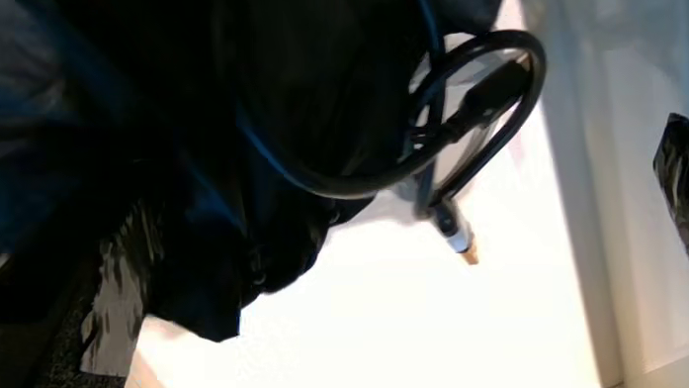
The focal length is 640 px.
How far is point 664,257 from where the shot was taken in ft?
0.68

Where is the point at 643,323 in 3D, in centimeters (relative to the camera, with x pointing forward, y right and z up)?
(25.1, 11.9, -5.2)

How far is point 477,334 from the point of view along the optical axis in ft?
0.89

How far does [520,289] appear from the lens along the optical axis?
0.26 m

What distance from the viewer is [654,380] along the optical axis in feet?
0.85

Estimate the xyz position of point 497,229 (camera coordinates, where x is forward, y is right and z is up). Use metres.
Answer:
(0.244, 0.059, -0.013)

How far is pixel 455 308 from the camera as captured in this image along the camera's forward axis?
261mm

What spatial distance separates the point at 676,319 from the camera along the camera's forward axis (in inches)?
8.62

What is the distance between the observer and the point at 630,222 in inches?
8.81

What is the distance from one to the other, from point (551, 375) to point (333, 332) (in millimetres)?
109

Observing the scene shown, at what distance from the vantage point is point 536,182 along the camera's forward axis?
0.24 meters

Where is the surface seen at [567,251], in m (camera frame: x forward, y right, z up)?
(0.255, 0.091, -0.023)

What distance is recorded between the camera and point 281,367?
0.26 metres
